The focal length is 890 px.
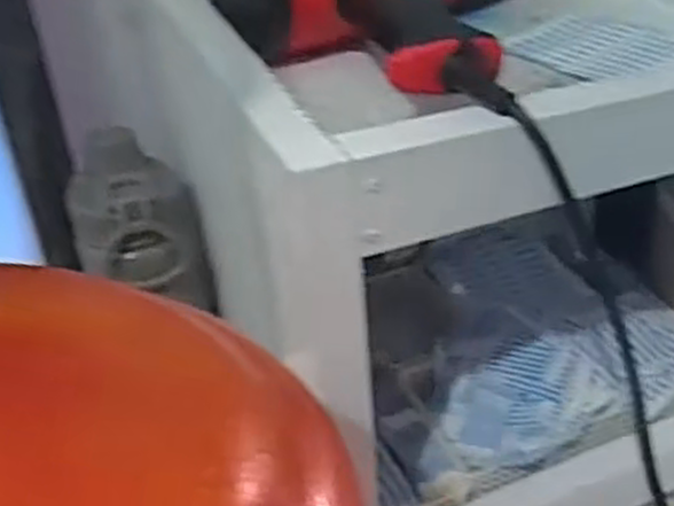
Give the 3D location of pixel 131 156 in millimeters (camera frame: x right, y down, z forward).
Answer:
(-128, -60, 611)

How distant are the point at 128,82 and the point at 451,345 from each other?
296 mm

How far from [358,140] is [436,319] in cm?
33.8

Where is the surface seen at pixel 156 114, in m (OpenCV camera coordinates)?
(-0.121, -0.095, 0.658)

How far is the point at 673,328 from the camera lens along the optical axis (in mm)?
673

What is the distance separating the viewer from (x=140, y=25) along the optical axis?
65.1cm

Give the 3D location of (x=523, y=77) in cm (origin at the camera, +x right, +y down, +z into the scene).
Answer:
(10.9, -10.2, 51.6)

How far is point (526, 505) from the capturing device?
0.57 m

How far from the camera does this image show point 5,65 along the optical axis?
588mm

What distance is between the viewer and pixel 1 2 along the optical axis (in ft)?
1.89

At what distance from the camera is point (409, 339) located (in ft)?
2.30

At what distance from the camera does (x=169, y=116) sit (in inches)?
25.89

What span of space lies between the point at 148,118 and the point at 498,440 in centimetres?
33.0

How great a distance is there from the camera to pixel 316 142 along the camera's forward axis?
0.40 m

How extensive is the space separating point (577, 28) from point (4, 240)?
40.9cm

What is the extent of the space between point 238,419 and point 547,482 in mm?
384

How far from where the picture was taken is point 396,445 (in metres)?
0.62

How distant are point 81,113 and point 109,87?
0.03 metres
